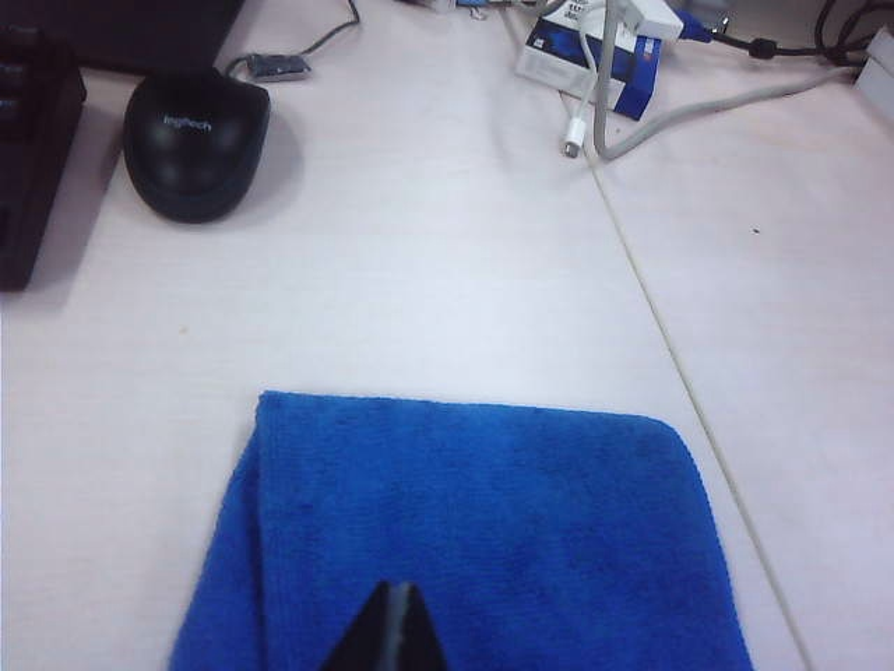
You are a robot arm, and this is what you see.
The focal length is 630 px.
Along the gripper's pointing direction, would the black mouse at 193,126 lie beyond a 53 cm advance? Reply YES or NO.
NO.
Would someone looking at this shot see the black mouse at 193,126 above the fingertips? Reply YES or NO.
YES.
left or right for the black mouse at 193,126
Left.
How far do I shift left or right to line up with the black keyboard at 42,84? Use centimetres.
Left 17.3 cm.
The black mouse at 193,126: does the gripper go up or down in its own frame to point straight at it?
Up.
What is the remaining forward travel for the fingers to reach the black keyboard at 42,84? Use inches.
About 8.9 in.
